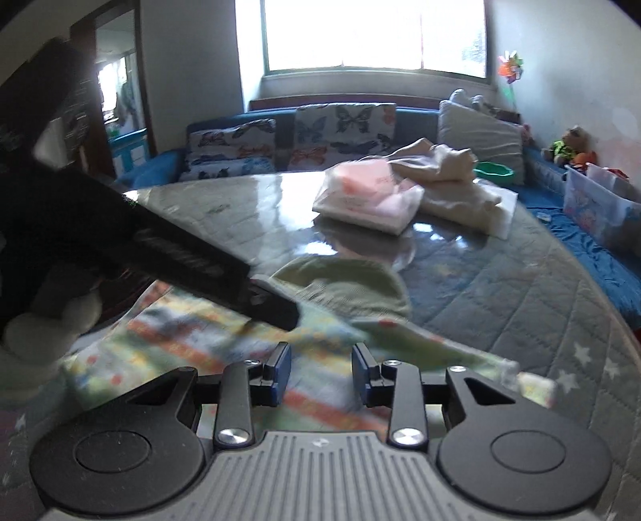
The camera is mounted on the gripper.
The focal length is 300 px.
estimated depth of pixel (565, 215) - 1177 mm
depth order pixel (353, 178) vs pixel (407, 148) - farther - pixel (407, 148)
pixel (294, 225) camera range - 412 mm
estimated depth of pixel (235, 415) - 63 mm
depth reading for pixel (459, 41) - 2079 mm
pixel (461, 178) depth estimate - 419 mm
